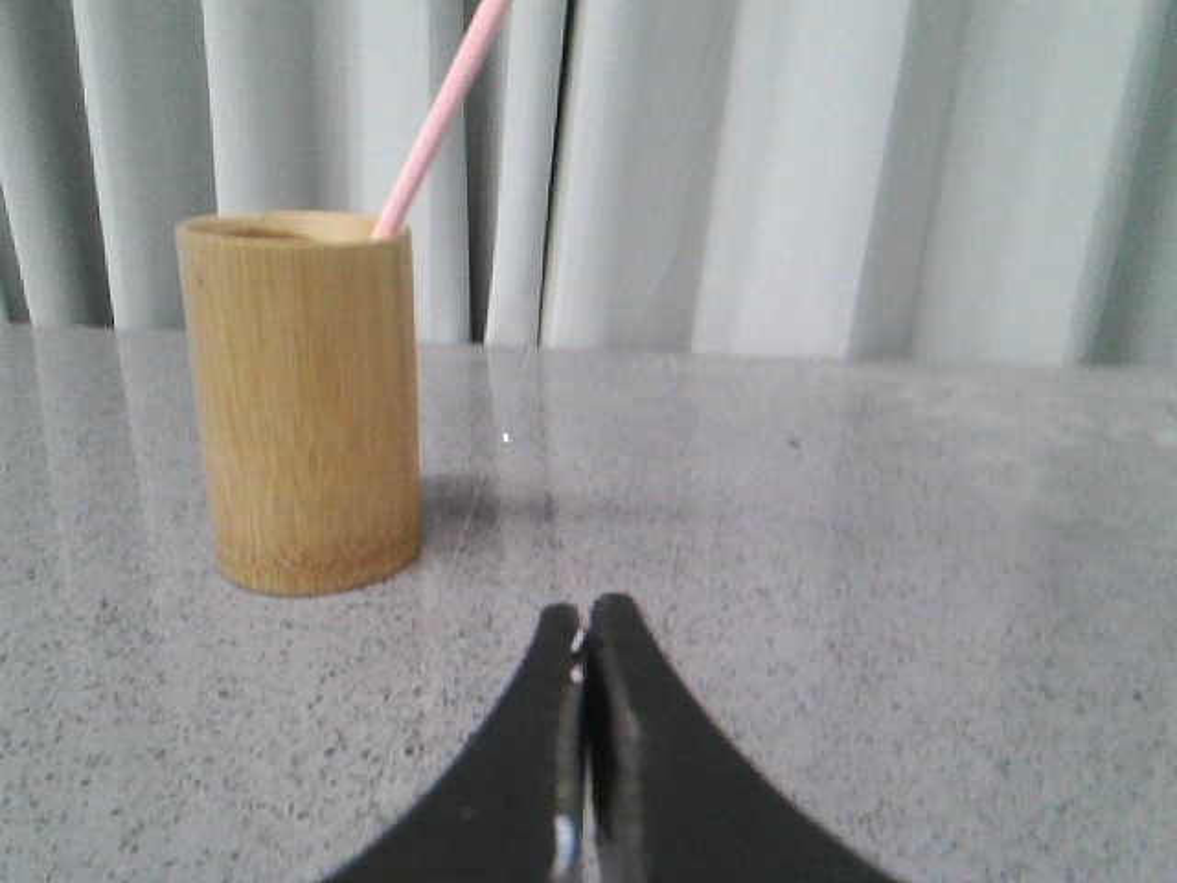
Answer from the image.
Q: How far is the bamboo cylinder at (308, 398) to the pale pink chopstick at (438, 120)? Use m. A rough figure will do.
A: 0.10 metres
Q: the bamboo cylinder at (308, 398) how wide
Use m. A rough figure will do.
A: 0.08 metres
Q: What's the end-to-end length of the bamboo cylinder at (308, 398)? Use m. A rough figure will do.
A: 0.15 metres
